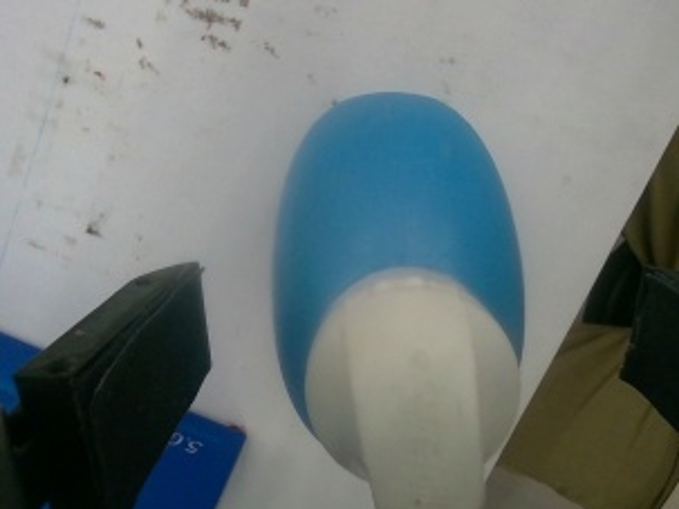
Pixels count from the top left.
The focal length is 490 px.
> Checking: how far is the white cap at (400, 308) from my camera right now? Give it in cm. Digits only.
7.2
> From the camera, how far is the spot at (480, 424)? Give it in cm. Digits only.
5.7
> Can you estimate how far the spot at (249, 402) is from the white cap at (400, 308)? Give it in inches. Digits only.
8.9
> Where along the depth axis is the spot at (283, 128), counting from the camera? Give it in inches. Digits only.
9.7
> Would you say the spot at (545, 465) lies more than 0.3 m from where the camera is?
Yes.
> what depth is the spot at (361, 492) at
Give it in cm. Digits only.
28.4
